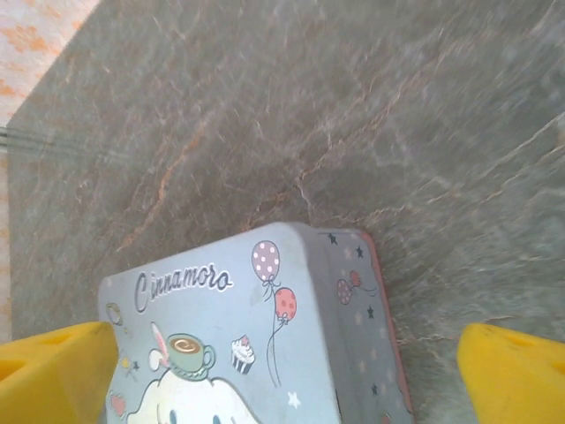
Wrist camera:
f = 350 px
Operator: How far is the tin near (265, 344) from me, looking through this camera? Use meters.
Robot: Roughly 0.144 meters from the viewpoint.
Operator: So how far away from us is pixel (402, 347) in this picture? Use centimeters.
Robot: Maybe 18.4 centimeters.
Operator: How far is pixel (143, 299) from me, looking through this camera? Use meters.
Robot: I'd estimate 0.201 meters.
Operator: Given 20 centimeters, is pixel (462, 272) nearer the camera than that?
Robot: yep
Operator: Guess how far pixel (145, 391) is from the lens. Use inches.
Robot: Looks like 7.7 inches.
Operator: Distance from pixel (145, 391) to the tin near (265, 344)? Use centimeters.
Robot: That's roughly 10.0 centimeters.
